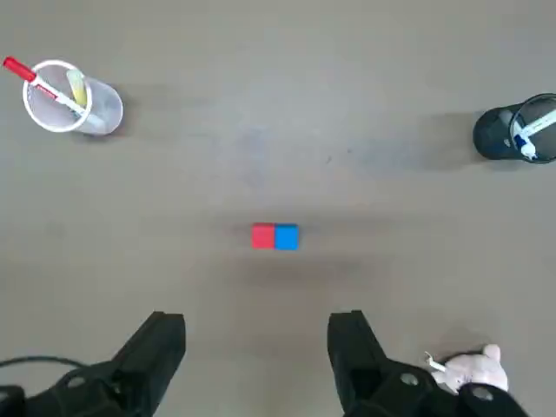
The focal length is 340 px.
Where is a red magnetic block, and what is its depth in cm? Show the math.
Location: (264, 237)
Endpoints: (263, 222), (263, 248)
Size in pixels = 248 − 222 = 26 px
Real size ≈ 4.1 cm
Depth = focal length × real size ÷ size in pixels = 340 × 4.1 ÷ 26 = 53.6 cm
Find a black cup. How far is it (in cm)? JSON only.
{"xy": [517, 140], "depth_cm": 45.6}
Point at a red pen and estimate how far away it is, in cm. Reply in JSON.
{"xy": [31, 82], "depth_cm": 42.8}
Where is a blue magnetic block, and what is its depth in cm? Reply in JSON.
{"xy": [287, 237], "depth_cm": 52.2}
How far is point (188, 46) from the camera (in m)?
0.510
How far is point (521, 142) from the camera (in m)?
0.451
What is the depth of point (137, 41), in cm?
50.9
